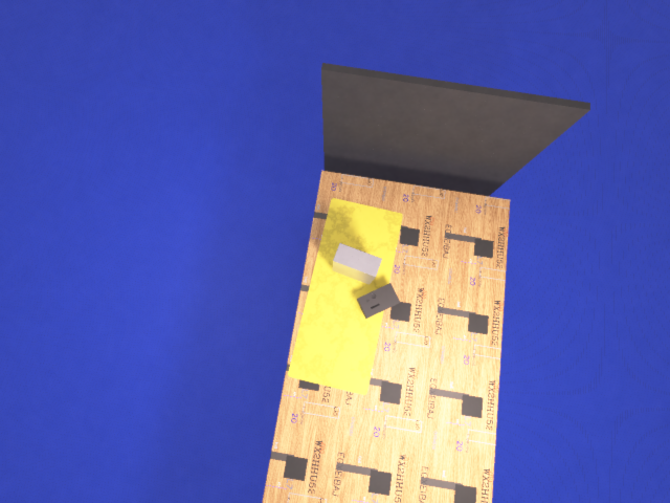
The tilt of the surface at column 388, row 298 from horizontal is 0°.
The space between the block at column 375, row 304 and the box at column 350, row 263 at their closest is 0.025m.
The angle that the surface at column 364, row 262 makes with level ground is 0°.
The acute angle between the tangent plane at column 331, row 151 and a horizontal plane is 90°.
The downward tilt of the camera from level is 78°.
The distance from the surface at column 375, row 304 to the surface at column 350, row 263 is 0.184m.
